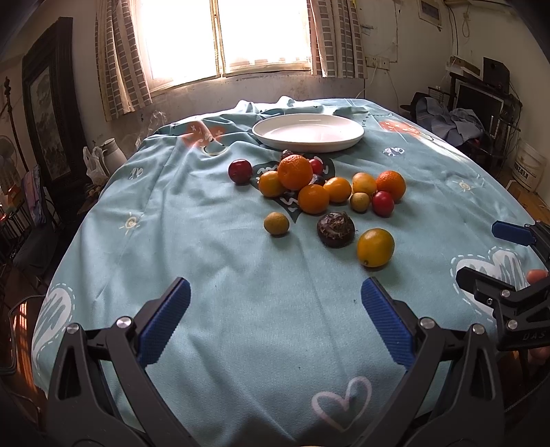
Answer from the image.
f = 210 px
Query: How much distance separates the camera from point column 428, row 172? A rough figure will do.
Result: roughly 13 inches
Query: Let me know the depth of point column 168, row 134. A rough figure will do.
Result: roughly 22 inches
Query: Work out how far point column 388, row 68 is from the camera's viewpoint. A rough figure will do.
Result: roughly 41 inches
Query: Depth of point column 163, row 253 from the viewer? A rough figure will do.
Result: roughly 9 inches
